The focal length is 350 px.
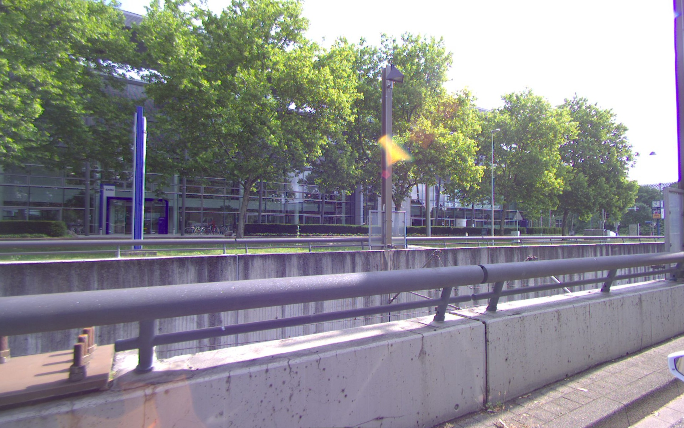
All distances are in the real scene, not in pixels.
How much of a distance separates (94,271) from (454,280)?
1144cm

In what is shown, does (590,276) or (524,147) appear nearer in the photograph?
(590,276)

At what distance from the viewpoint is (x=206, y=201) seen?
4798 cm

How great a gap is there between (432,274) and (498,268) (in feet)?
12.5

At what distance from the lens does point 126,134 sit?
18681mm

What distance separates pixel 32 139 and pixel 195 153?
7.10 metres

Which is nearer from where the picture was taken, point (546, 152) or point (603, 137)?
point (546, 152)

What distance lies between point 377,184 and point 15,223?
25785 millimetres

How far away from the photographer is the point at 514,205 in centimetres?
3471

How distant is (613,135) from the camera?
4257 cm

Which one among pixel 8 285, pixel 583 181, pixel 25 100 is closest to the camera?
pixel 8 285

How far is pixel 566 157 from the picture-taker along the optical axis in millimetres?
40183

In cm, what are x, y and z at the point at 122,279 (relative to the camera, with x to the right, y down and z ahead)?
(-509, 138, 804)

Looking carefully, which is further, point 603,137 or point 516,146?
point 603,137

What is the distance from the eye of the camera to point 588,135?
127 feet

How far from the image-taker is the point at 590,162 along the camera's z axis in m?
40.3

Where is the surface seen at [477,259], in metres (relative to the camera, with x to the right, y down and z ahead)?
(5.42, 1.67, 14.25)

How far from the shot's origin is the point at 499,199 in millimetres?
32704

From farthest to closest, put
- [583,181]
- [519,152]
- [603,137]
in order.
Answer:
[603,137] > [583,181] > [519,152]

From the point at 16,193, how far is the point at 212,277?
143 ft

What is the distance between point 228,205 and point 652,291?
44677mm

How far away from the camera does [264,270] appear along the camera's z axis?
9685 mm

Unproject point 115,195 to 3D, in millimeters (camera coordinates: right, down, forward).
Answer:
(-23136, -2046, 35514)
